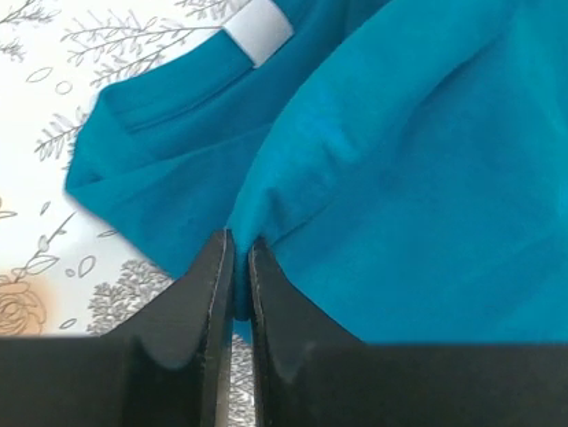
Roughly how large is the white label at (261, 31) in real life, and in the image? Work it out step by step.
Real span ≈ 2.3 cm
Endpoints: (242, 9), (276, 48)
Span in the image = sqrt((276 - 242)^2 + (48 - 9)^2) = 52 px
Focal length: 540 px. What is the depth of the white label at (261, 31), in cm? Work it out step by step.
Distance = focal length * real span / span in the image = 540 * 2.3 / 52 = 23.9 cm
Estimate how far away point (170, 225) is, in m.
0.208
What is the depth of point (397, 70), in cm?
15.6
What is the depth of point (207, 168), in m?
0.214
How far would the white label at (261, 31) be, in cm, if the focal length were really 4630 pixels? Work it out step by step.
Distance = focal length * real span / span in the image = 4630 * 2.3 / 52 = 204.8 cm
